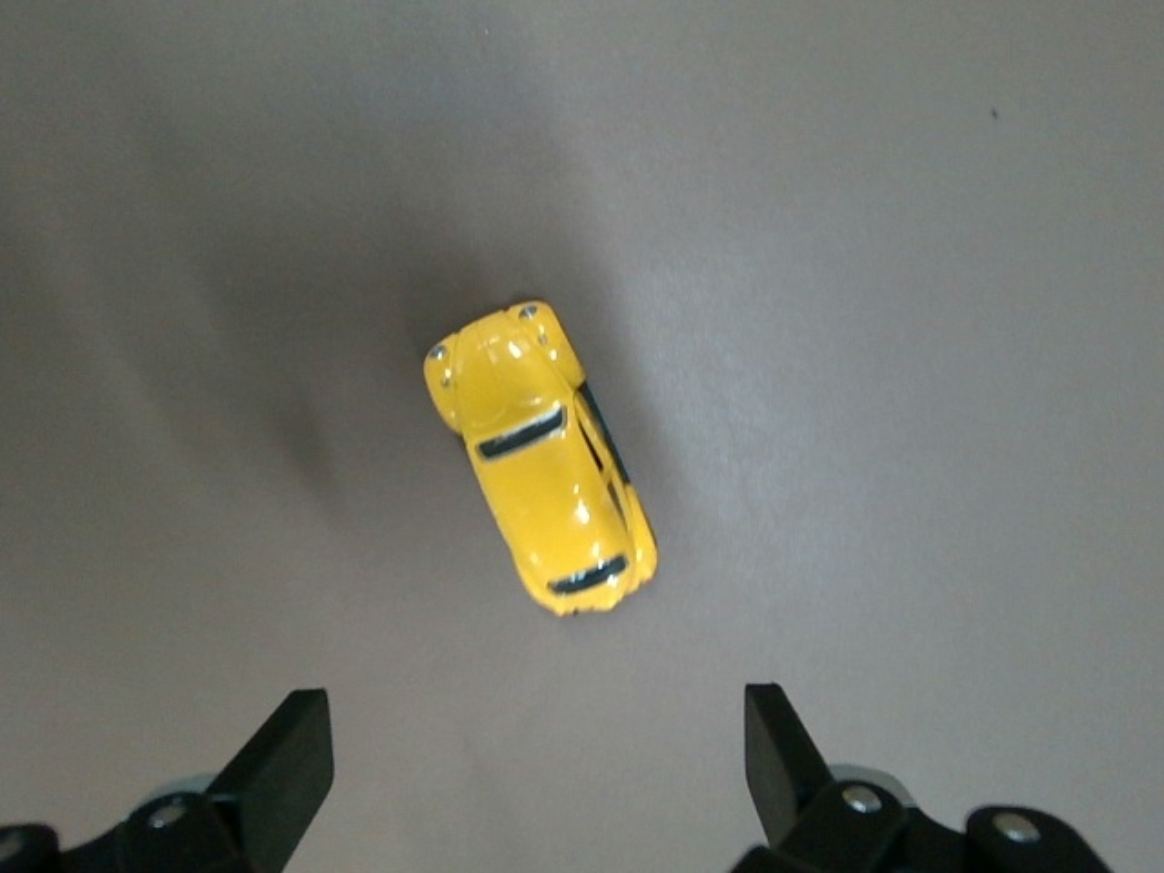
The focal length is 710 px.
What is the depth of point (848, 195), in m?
0.223
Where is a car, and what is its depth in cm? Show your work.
Location: (539, 457)
Edges: (476, 320), (616, 604)
Apparent size = sqrt((616 - 476)^2 + (604 - 320)^2) = 317 px
Real size ≈ 9.6 cm
Depth = focal length * real size / apparent size = 710 * 9.6 / 317 = 21.5 cm
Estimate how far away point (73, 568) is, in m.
0.240
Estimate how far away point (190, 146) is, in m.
0.217
